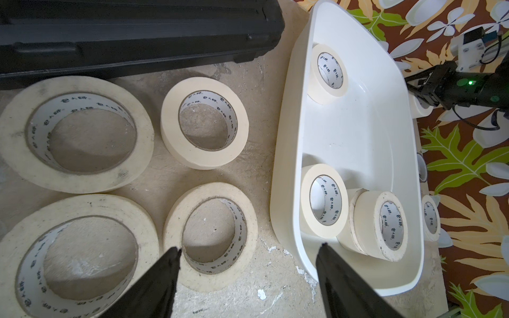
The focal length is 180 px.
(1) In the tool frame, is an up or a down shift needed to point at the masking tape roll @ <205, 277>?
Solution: It's down.
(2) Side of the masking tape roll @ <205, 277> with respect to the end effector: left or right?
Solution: Confirmed: left.
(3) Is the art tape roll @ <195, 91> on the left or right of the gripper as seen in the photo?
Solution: Left for the art tape roll @ <195, 91>.
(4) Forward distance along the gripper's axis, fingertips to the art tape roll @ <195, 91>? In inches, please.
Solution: 7.2 inches along the approach axis.
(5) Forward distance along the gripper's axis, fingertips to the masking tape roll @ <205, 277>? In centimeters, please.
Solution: 5.8 centimeters ahead.
